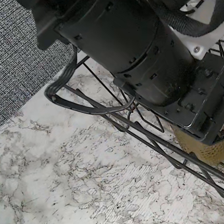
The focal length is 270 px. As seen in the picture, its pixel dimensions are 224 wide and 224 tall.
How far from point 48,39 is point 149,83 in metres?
0.074

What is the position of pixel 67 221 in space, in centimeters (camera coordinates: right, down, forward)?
(-6.2, 15.3, 40.7)

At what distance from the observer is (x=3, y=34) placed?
2.543 ft

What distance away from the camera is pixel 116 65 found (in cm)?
19.9

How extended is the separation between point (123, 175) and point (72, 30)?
27.1 cm

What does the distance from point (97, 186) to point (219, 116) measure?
256 mm

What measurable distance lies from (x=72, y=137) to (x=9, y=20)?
38.6 cm

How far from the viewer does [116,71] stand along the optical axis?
0.206 m

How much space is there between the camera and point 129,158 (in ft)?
1.398

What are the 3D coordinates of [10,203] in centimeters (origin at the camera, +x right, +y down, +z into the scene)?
(-16.7, 15.2, 50.6)

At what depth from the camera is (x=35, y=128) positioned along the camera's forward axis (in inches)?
25.16

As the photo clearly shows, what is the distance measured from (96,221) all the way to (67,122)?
25.6 cm

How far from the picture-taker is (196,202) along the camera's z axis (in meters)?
0.311

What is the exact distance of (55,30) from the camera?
0.188 metres

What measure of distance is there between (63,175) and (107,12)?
35.7cm

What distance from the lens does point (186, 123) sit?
0.701 feet

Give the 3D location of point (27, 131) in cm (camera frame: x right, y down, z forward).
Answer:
(-17.4, 4.4, 64.9)

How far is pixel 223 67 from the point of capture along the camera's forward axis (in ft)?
0.689
